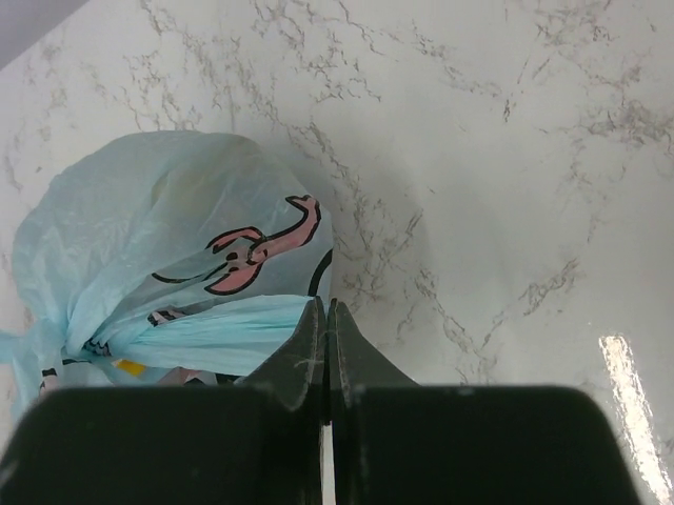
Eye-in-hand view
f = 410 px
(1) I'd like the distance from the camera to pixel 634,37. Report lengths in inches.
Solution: Maybe 8.6 in.
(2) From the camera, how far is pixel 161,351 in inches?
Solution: The depth is 7.1 in.
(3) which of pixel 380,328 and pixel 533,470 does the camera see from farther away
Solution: Pixel 380,328 is the more distant one.
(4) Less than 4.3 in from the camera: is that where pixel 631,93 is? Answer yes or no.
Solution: No
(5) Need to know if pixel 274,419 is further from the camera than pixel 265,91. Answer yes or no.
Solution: No
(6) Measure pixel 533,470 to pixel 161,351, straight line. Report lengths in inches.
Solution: The distance is about 7.0 in.
